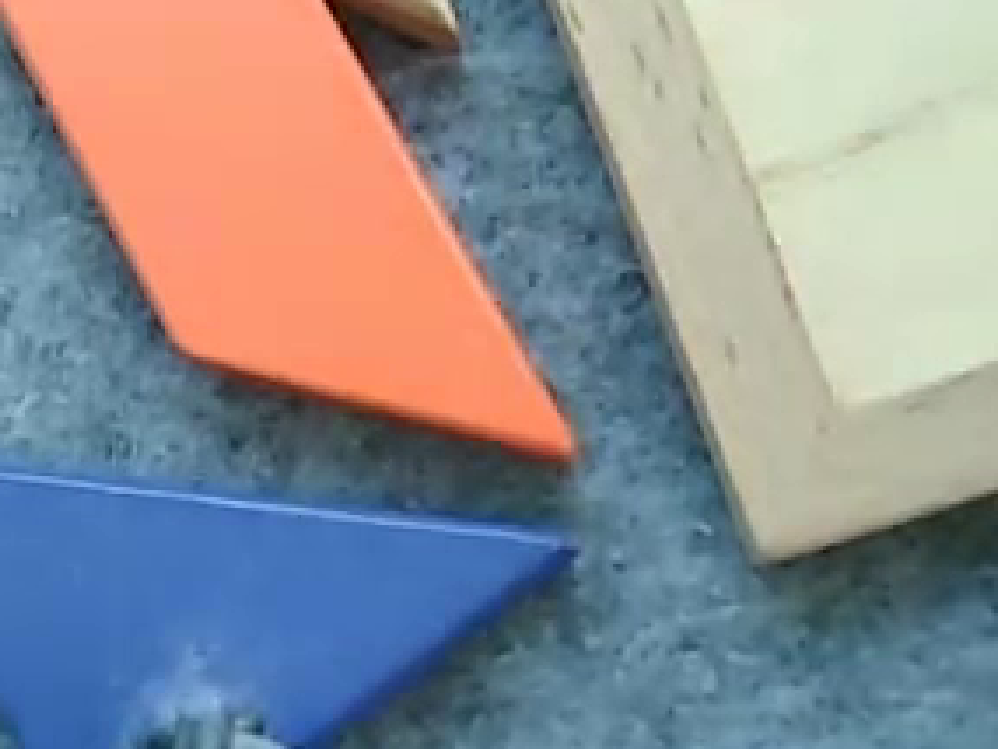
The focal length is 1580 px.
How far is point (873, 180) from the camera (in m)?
0.129
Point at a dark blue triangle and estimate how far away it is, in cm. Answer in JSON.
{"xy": [110, 610], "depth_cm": 13.4}
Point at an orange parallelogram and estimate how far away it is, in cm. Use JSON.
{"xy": [295, 253], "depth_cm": 13.4}
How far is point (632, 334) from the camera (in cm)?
13.7
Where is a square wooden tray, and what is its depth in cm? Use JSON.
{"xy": [971, 1], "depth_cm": 13.0}
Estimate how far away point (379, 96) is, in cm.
14.1
